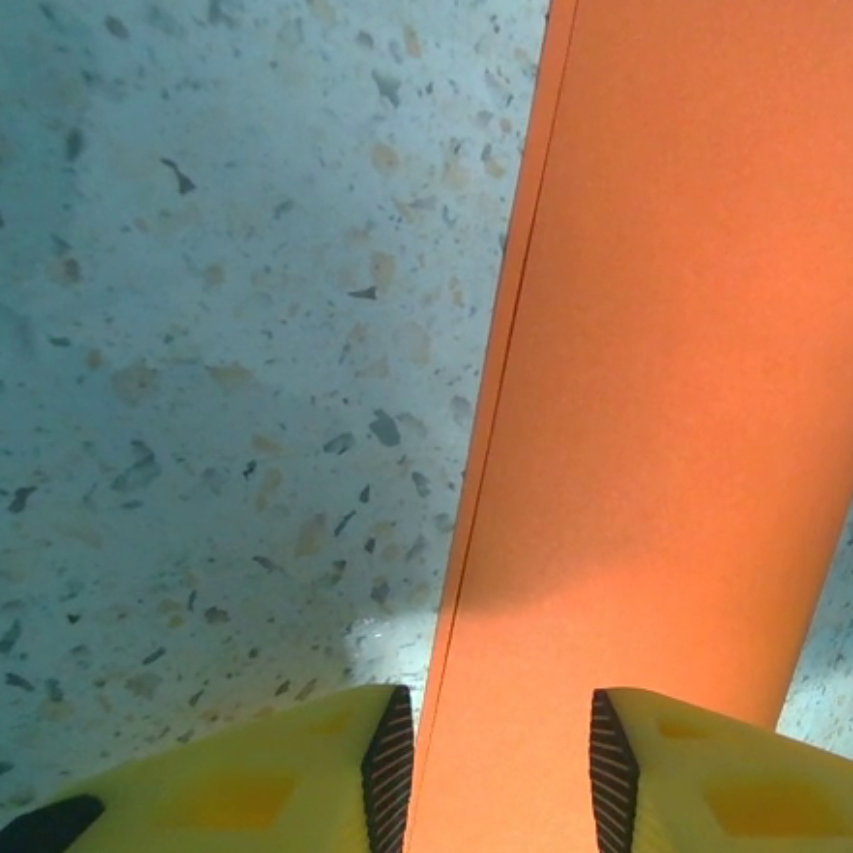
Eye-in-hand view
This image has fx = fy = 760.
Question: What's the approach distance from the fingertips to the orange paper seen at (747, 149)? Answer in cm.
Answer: The orange paper seen at (747, 149): 5 cm.

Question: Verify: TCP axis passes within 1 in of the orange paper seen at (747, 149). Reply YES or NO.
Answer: NO

